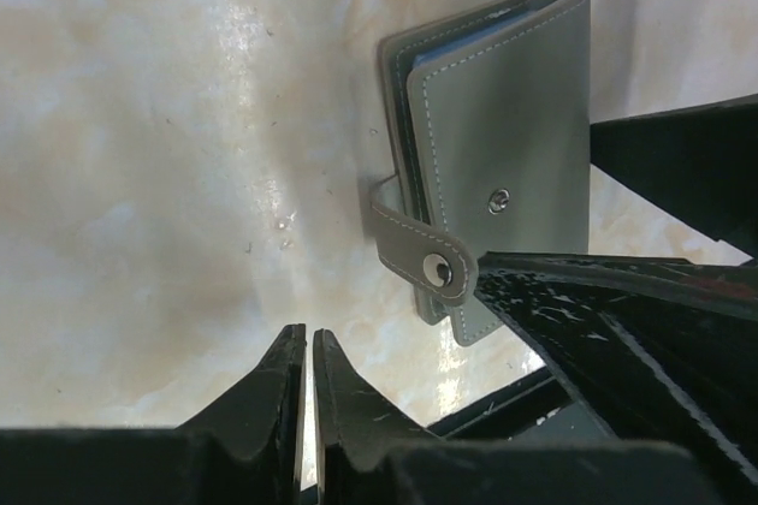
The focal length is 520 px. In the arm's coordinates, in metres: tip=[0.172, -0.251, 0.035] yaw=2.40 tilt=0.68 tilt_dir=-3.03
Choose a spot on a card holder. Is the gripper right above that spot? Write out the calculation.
Card holder: pixel (483, 194)
Where the gripper would land: (271, 311)
Offset right in the picture ≈ 0.065 m
Offset up in the picture ≈ 0.037 m
Picture right, in the arm's axes = (cos(yaw), sin(yaw)) = (cos(2.40), sin(2.40)) = (-0.737, 0.675)
Picture up, in the arm's axes = (-sin(yaw), cos(yaw)) = (-0.675, -0.737)
Move = offset right × picture right + offset up × picture up = 0.065 × (-0.737, 0.675) + 0.037 × (-0.675, -0.737) = (-0.073, 0.017) m
Goal = tip + move = (0.172, -0.251) + (-0.073, 0.017) = (0.099, -0.234) m
Length of the move = √((-0.073)² + 0.017²) = 0.075 m
Lined up (within 0.02 m)? 0.075 ≥ 0.02, so no
